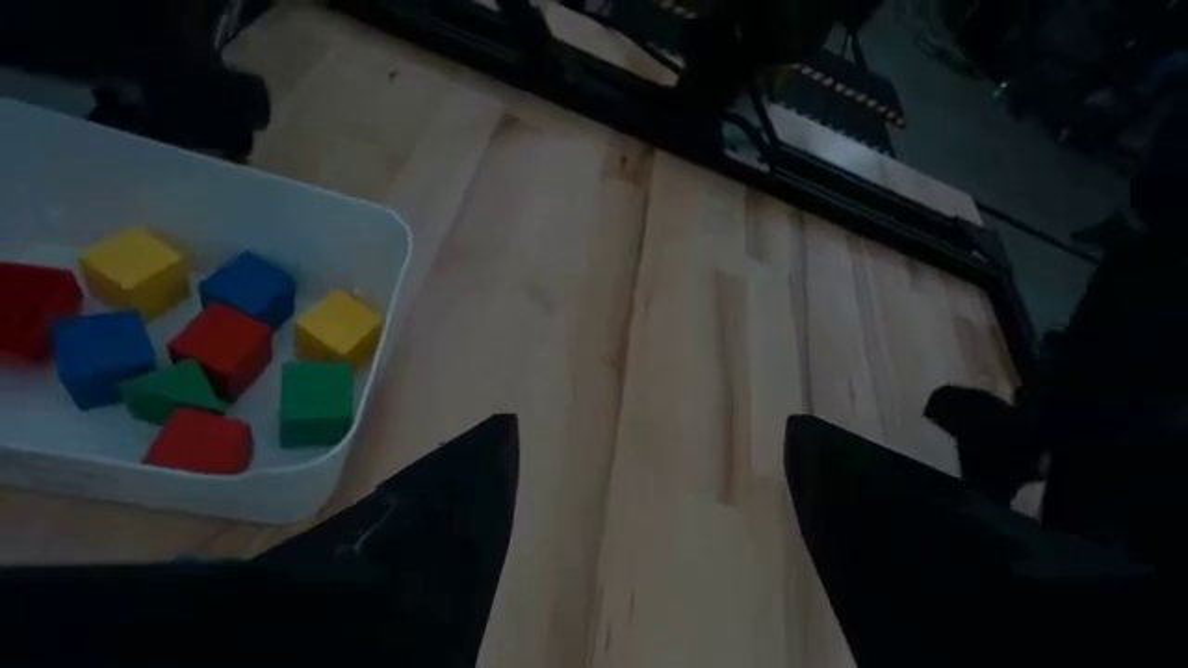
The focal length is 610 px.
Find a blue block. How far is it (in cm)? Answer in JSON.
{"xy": [104, 355], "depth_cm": 26.1}
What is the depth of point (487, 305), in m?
0.39
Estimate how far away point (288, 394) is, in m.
0.27
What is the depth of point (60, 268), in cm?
29.6
